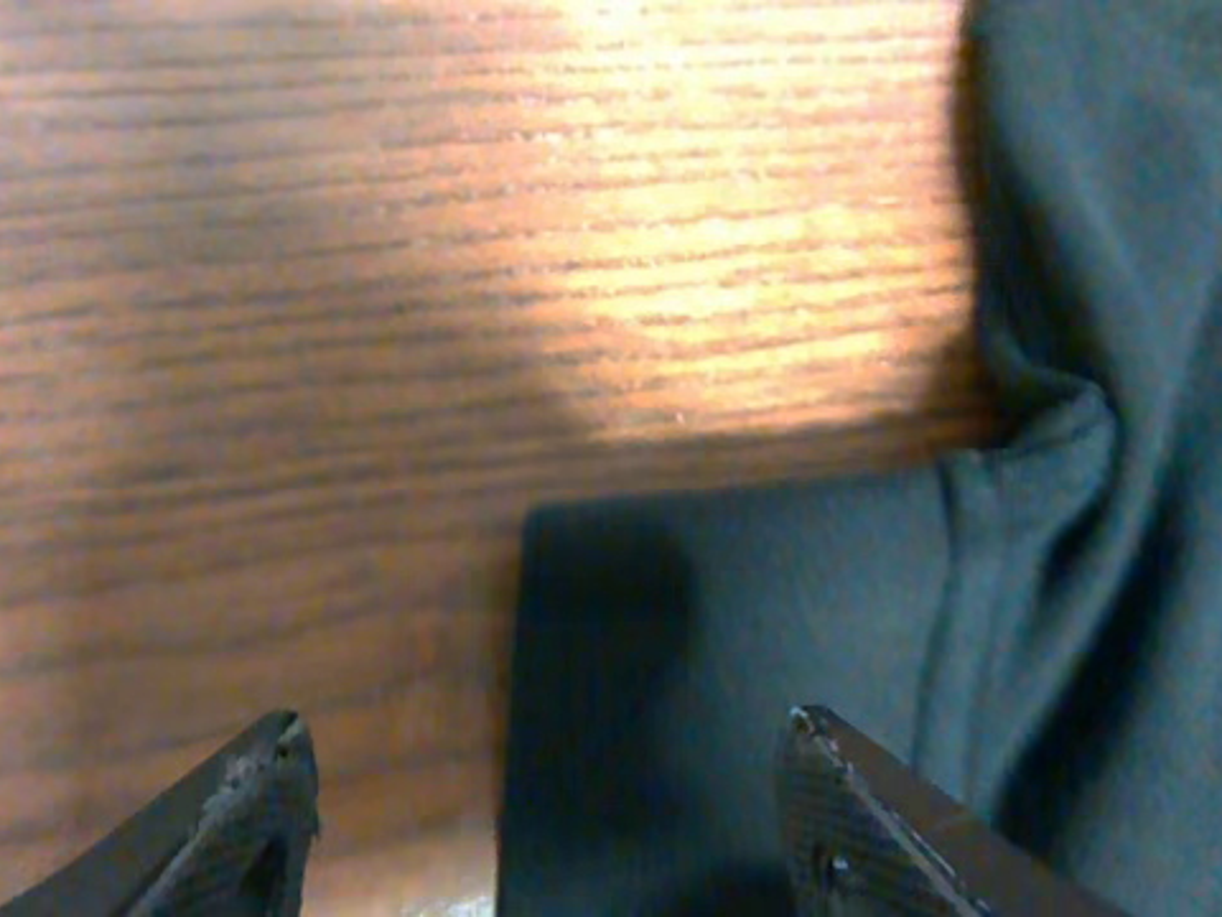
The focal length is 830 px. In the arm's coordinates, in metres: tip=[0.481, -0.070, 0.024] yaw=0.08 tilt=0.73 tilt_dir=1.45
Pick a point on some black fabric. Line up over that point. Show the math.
Black fabric: at (1060, 607)
Spot straight below the gripper: (508, 735)
Error right in the picture ≈ 0.092 m
Error up in the picture ≈ 0.021 m
Picture right, in the arm's axes = (cos(yaw), sin(yaw)) = (cos(0.08), sin(0.08)) = (0.997, 0.080)
Picture up, in the arm's axes = (-sin(yaw), cos(yaw)) = (-0.080, 0.997)
Move = error right * picture right + error up * picture up = 0.092 * (0.997, 0.080) + 0.021 * (-0.080, 0.997) = (0.090, 0.028) m
Target = tip + move = (0.481, -0.070) + (0.090, 0.028) = (0.571, -0.042) m
Length of the move = sqrt(0.090^2 + 0.028^2) = 0.094 m
Already lined up (within 0.02 m)? 0.094 >= 0.02, so no
